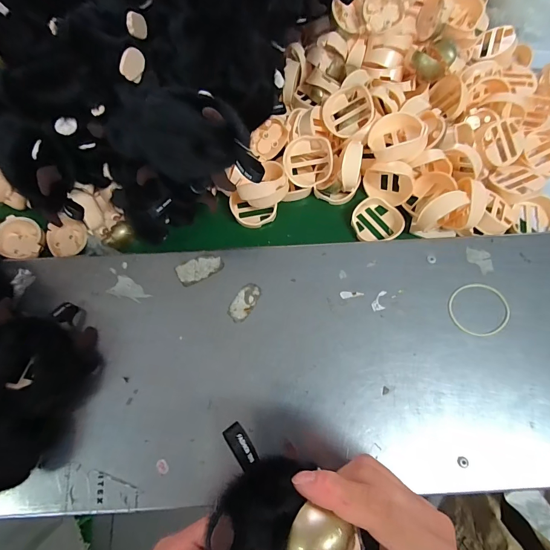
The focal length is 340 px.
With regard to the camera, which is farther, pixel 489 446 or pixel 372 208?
pixel 372 208

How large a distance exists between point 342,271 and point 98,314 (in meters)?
0.26

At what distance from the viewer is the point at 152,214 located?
1.093 feet

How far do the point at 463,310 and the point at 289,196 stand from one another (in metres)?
0.23

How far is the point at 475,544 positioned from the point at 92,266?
694 millimetres

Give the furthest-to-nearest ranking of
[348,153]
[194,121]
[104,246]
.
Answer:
[104,246] → [348,153] → [194,121]

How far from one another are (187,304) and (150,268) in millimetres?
58

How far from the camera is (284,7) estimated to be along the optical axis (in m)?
0.35

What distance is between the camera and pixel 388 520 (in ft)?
0.57

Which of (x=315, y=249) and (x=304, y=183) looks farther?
(x=304, y=183)

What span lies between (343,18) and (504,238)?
1.053 feet

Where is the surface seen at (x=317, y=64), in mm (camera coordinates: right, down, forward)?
(52, -254, 409)

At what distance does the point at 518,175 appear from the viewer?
40.1 cm

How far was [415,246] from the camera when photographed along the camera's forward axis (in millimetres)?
364

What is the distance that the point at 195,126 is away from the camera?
273 mm

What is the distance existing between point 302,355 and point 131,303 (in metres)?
0.18

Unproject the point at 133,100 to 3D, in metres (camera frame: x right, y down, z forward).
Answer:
(-0.119, -0.147, 0.285)

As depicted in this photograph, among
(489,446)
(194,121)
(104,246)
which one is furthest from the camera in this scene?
(104,246)

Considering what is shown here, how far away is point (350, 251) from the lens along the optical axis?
0.36 m

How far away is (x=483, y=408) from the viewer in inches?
12.22

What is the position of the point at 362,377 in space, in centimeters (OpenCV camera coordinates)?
(8.4, 9.8, 32.1)

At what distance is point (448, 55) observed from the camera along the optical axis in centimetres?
40.4

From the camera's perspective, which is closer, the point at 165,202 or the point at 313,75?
the point at 165,202
